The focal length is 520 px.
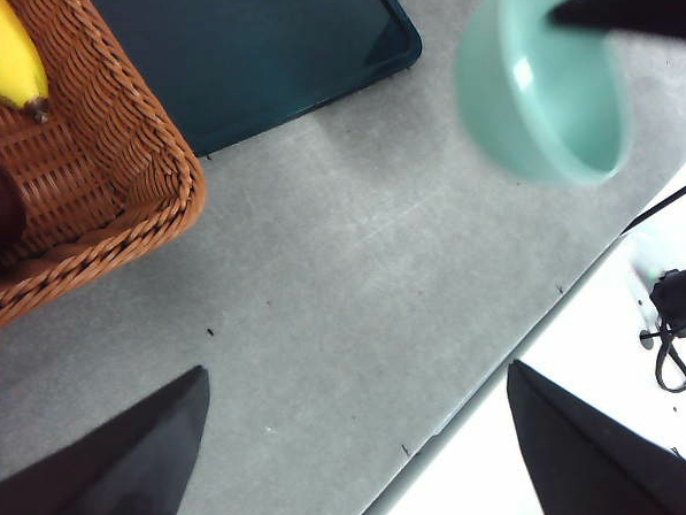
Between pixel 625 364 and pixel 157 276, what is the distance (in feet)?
1.378

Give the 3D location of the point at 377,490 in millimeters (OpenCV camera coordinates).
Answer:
(23, 155, 350)

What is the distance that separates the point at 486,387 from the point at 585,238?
0.665ft

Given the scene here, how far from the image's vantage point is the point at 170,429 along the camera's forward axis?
102 mm

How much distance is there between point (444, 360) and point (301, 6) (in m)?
0.315

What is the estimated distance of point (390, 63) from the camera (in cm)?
46.1

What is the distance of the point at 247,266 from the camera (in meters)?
0.357

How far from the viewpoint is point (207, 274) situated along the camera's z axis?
34.4 cm

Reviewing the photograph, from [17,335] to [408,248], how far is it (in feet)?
0.876

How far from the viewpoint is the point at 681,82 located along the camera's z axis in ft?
2.267

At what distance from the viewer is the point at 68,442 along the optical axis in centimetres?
28.7

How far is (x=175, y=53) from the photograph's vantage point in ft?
1.237

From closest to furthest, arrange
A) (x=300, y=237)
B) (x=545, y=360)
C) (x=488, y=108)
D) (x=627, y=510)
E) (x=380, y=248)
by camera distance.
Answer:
1. (x=627, y=510)
2. (x=488, y=108)
3. (x=300, y=237)
4. (x=380, y=248)
5. (x=545, y=360)

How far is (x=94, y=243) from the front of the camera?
0.267 metres

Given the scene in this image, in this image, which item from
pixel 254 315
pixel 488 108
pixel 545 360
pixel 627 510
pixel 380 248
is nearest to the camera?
pixel 627 510

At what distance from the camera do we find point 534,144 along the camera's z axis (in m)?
0.272

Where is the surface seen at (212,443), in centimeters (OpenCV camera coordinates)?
(-7.8, 11.1, 31.6)

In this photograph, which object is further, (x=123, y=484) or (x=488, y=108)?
(x=488, y=108)

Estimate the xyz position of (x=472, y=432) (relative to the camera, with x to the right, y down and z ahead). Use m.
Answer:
(0.098, 0.133, 0.395)

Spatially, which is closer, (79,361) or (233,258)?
(79,361)

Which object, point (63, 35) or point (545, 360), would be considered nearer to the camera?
point (63, 35)

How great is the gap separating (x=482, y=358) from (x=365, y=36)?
296 millimetres

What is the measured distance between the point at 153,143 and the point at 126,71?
4.1cm
